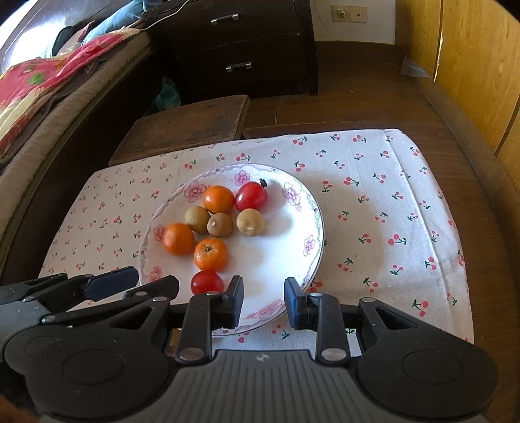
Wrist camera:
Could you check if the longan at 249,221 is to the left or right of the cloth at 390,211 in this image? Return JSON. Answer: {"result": "left"}
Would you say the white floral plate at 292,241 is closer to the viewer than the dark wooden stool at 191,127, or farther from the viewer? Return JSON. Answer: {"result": "closer"}
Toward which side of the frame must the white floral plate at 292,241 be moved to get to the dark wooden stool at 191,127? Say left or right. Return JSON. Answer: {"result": "left"}
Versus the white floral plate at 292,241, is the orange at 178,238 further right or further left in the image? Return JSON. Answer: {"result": "left"}
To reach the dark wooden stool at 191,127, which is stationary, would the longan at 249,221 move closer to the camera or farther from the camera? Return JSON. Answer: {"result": "farther"}
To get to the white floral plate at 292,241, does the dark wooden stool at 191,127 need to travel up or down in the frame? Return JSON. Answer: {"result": "down"}
